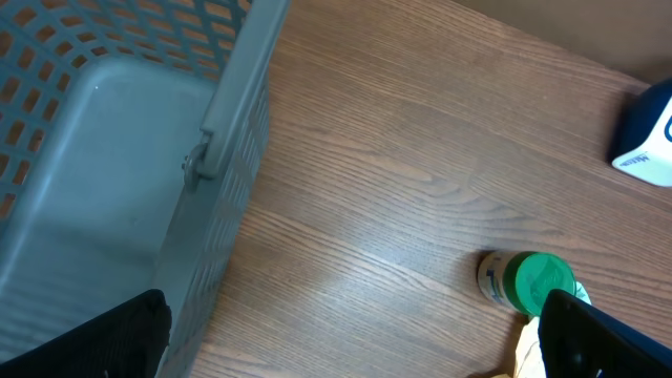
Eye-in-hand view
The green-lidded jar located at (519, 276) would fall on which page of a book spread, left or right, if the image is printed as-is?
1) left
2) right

2)

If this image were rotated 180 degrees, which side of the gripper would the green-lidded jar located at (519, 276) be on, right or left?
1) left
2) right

1)

